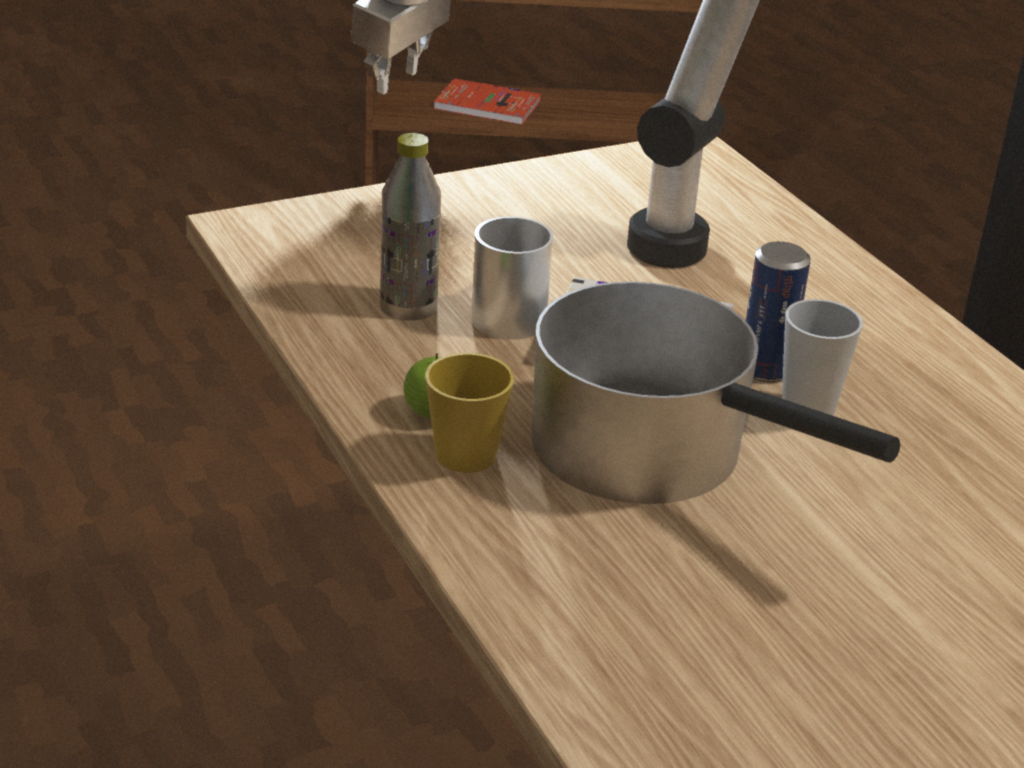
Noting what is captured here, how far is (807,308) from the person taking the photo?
1.649 meters

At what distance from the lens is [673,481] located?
5.003 ft

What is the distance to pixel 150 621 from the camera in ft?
8.509

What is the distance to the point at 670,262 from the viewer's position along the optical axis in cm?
189.4

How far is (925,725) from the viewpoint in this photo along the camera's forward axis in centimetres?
131.7

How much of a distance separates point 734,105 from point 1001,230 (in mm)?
1621

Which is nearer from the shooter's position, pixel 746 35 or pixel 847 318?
pixel 847 318

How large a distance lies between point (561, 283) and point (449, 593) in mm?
534

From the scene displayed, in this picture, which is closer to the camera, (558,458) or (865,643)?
(865,643)

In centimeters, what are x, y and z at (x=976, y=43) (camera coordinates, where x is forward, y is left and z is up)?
(478.4, -128.6, 94.2)

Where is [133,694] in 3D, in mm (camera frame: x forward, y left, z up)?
(2461, 539, -442)

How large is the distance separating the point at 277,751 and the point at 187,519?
0.550 metres

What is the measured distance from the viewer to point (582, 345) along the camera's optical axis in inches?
65.09

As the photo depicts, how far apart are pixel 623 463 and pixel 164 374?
5.930 feet

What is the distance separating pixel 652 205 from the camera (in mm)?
1893

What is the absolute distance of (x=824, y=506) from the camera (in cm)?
154.6

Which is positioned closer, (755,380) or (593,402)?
(593,402)
